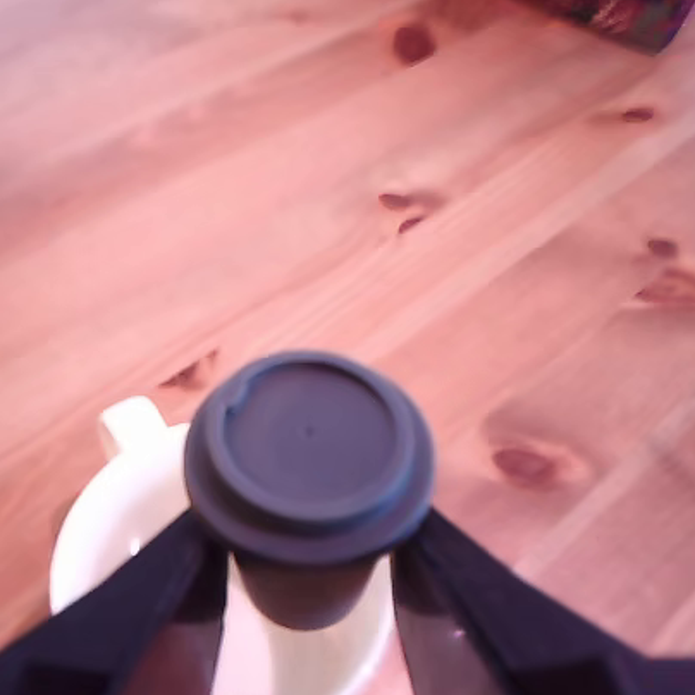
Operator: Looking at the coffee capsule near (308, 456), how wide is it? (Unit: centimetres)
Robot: Roughly 3.5 cm.
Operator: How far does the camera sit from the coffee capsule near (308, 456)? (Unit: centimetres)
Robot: Roughly 10.8 cm.
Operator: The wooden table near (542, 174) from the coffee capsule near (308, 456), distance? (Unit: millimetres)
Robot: Roughly 341 mm.
